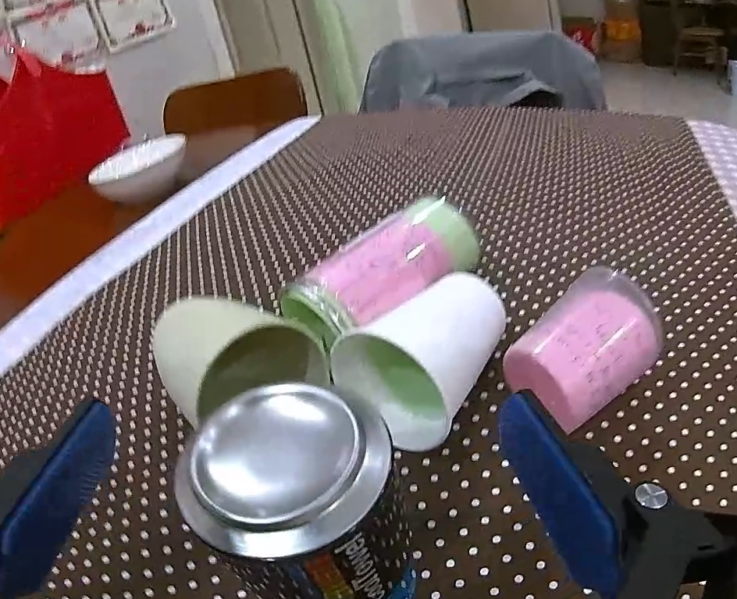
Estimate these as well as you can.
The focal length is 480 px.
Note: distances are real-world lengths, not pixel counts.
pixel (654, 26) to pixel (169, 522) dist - 475.6 cm
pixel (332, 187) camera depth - 54.1 cm
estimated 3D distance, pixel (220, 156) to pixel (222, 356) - 60.9 cm
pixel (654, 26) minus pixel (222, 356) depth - 300.8 cm
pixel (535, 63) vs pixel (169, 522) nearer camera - pixel (169, 522)
